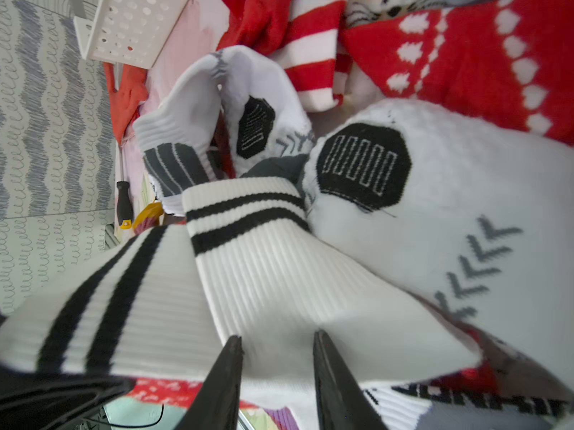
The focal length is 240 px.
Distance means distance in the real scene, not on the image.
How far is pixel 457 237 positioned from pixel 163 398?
16.3 centimetres

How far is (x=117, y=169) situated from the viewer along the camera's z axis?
474mm

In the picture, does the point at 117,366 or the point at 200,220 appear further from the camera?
the point at 200,220

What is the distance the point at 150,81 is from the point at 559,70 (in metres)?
0.433

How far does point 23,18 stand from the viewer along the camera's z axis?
358 millimetres

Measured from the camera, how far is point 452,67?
125 mm

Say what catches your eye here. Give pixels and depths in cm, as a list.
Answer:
- white striped sock [269,280]: 10.5 cm

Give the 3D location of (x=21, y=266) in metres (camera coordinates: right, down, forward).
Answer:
(-0.554, 0.101, 0.473)

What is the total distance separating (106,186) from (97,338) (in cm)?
57.2

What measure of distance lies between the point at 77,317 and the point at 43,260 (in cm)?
59.9

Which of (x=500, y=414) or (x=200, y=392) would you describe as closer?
(x=200, y=392)

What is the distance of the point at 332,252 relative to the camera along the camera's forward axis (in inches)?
4.47

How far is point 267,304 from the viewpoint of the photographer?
101 millimetres

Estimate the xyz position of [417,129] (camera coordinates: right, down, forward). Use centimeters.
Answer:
(6.4, -3.9, 12.2)

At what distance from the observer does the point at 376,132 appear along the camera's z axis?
0.127m

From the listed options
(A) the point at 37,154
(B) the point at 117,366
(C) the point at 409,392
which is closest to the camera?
(B) the point at 117,366

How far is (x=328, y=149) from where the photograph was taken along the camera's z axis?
134 millimetres

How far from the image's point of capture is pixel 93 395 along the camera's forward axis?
0.364 ft
